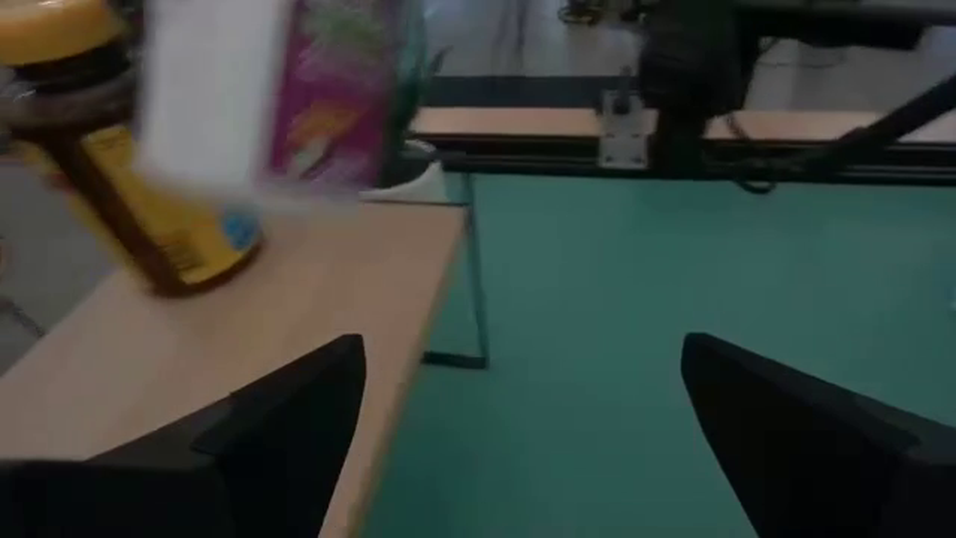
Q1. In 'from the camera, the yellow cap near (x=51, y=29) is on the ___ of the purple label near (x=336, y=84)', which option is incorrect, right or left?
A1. right

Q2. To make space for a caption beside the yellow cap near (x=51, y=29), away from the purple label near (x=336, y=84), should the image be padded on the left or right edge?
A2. left

